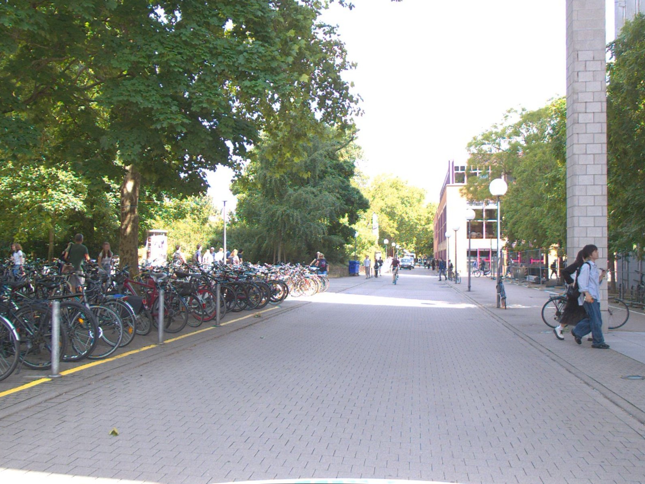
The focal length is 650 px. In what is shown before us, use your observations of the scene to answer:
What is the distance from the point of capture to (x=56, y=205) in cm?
2721

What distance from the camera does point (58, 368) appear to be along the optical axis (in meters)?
7.10

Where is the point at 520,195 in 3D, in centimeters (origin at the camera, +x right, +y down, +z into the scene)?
(1052, -236, 3482)

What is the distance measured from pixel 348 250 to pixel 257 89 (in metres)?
51.5

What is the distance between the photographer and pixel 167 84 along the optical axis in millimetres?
8859

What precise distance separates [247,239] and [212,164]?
114 feet

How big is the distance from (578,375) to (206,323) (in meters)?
7.66

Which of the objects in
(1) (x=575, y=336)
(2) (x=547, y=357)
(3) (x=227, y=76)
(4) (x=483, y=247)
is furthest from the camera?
(4) (x=483, y=247)

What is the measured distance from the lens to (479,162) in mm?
56211

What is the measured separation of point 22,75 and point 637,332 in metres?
11.7

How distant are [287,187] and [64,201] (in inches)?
756

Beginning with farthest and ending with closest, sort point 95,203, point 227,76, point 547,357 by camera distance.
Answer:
point 95,203 > point 547,357 > point 227,76

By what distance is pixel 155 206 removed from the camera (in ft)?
132

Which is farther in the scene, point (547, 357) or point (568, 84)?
point (568, 84)

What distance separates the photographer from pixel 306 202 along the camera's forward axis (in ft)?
140

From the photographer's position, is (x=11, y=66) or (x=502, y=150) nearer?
(x=11, y=66)

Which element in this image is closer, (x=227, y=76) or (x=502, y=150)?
(x=227, y=76)

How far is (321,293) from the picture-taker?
25724mm

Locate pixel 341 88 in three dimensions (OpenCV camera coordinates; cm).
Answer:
(48, -369, 1647)

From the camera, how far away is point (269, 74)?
9.27 metres

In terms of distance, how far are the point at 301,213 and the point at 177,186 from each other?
108 feet

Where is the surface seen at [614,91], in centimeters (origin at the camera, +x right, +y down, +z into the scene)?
(727, -356, 1633)

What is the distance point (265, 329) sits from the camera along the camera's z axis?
42.4 ft
